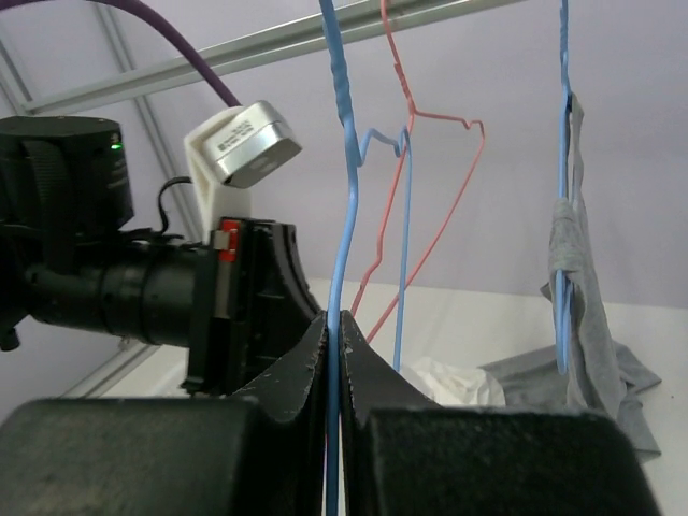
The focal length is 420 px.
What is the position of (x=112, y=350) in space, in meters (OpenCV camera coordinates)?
(-0.513, 0.198, 0.926)

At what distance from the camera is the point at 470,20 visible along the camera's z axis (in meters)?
0.599

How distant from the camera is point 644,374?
551 mm

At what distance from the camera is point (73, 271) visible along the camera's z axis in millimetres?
221

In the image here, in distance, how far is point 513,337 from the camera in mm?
690

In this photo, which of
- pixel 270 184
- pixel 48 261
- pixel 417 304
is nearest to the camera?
pixel 48 261

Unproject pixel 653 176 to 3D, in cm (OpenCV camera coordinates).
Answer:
(44.0, -12.1, 59.3)

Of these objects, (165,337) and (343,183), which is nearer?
(165,337)

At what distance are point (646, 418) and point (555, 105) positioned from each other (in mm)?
434

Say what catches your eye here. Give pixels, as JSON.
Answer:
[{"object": "blue hanger", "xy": [352, 162]}, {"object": "bare pink hanger", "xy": [431, 161]}]

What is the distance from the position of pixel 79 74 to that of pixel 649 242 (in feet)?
3.546

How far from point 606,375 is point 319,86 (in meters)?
0.624

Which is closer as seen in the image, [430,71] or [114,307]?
[114,307]

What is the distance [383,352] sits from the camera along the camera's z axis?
28.55 inches

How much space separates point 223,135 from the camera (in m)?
0.204

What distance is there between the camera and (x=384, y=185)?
0.793m

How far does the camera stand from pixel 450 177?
73.0cm

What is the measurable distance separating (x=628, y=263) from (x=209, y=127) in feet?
2.298
